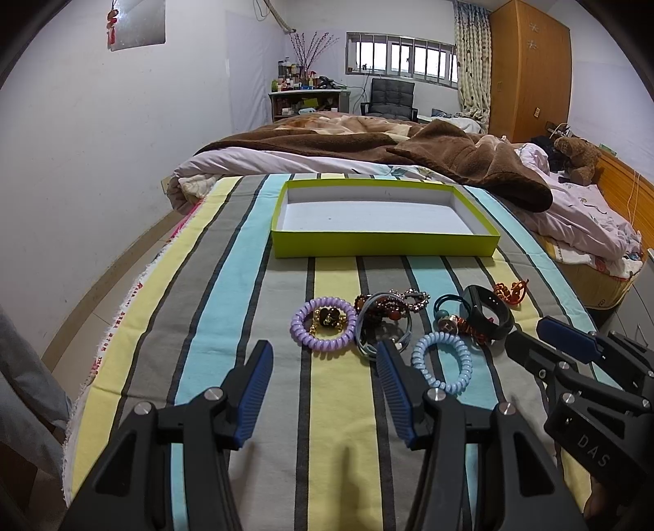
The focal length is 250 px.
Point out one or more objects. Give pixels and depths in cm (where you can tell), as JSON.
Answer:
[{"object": "black wristband", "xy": [489, 312]}, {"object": "purple coil band", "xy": [323, 323]}, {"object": "striped cloth", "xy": [204, 294], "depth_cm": 23.2}, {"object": "grey bangle", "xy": [380, 326]}, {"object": "pale blue coil band", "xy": [442, 361]}, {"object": "red knot ornament", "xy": [510, 291], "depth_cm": 23.0}]

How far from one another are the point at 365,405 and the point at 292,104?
9.327ft

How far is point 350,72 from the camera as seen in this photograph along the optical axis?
2011 millimetres

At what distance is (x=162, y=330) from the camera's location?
0.196m

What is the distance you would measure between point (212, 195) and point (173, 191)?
0.413 m

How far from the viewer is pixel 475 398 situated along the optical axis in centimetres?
15.1

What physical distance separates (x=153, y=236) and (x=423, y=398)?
5.066 ft

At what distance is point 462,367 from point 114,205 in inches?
56.01

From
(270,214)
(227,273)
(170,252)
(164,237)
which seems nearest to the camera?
(227,273)

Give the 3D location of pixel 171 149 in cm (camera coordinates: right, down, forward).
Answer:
(-90.7, -78.7, 114.7)

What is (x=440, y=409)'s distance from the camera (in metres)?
0.067

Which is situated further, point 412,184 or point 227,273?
point 412,184

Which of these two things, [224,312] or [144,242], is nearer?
[224,312]

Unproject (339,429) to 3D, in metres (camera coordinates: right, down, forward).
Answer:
(0.011, 0.097, 0.145)

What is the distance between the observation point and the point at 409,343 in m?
0.192

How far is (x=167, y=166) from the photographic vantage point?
1168 millimetres

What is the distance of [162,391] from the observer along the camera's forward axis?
0.154 meters

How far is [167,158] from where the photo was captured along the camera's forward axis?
1144mm
